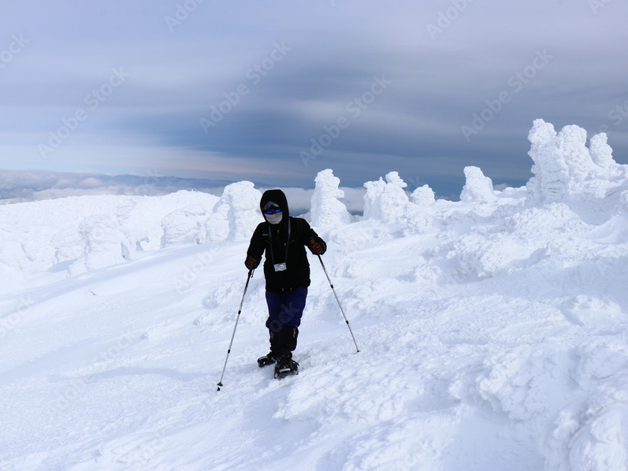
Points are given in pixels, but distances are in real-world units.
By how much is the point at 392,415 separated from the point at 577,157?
24698mm

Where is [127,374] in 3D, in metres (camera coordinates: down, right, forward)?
(2.90, -3.89, 9.16)

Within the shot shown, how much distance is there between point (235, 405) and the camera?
6223mm

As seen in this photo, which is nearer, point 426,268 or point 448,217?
point 426,268

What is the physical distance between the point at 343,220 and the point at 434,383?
47.9m

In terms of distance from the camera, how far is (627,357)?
4.26m

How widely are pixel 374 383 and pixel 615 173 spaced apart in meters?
36.1

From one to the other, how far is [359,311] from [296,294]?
4.14m

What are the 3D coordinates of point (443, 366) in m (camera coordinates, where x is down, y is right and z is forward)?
(1.59, 1.56, 5.52)

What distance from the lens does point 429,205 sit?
60.7 meters

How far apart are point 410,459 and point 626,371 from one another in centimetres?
203

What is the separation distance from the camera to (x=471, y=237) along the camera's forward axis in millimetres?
13223

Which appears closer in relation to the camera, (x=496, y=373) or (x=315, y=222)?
(x=496, y=373)

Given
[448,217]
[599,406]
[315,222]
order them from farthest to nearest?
[315,222], [448,217], [599,406]

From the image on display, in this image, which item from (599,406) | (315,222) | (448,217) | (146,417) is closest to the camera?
(599,406)

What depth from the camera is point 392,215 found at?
54597 mm

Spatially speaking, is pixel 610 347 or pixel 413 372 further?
pixel 413 372

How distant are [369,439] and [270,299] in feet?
9.56

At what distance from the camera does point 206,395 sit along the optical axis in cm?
687

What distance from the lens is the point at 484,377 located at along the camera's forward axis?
15.5ft

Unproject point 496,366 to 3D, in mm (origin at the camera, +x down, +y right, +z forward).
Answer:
(1370, 1899, 4783)

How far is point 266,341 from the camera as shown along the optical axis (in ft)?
30.9

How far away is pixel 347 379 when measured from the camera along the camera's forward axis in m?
5.79
